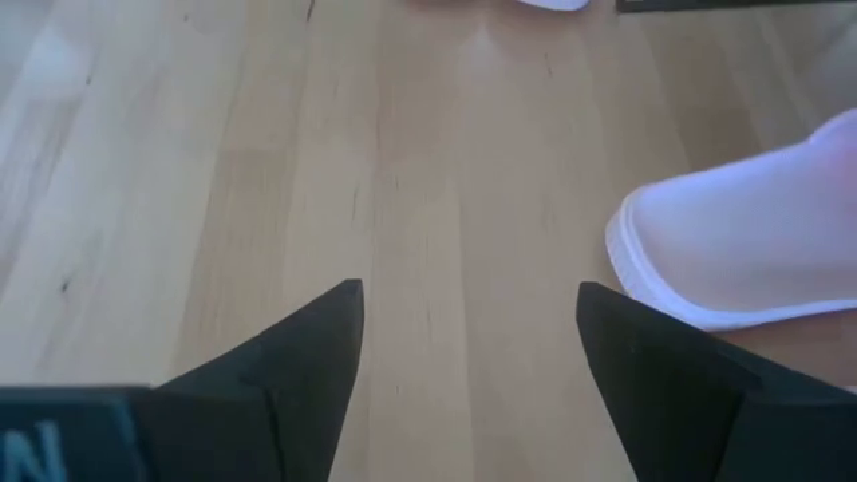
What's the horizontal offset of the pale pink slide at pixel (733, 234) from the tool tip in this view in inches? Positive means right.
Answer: 5.6
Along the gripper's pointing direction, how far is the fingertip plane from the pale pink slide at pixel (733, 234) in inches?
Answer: 4.3
